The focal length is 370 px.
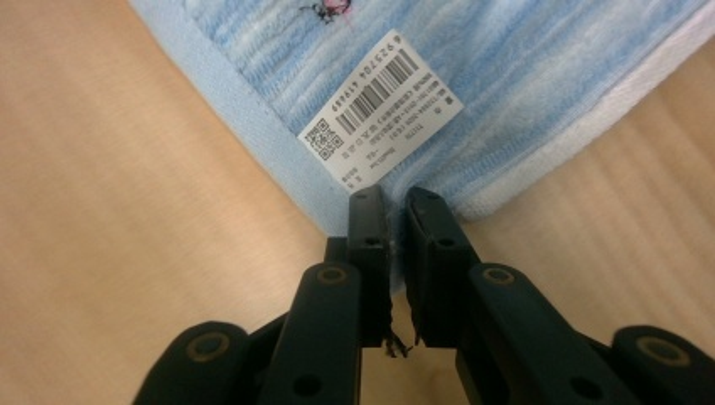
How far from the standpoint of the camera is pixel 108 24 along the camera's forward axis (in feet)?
0.368

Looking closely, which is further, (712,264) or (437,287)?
(712,264)

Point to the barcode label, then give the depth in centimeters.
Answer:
(380, 115), 9.8 centimeters

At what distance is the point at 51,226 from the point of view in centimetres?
11.5

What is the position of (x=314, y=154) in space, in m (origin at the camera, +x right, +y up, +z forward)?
(-0.011, 0.013, 0.098)

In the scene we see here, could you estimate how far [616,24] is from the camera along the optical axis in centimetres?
9.2

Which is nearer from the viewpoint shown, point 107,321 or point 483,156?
point 483,156

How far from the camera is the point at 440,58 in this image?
0.095 m

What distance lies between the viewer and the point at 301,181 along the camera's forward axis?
96mm

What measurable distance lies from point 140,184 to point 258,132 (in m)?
0.042

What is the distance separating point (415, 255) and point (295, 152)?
0.134 feet

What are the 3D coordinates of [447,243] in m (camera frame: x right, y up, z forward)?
(0.020, -0.009, 0.080)

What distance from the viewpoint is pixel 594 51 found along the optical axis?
0.093 m

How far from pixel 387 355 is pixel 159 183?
0.297ft

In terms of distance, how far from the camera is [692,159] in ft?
0.388

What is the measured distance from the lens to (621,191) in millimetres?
118

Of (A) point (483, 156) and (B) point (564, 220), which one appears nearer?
(A) point (483, 156)

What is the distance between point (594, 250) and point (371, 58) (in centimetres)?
9.4
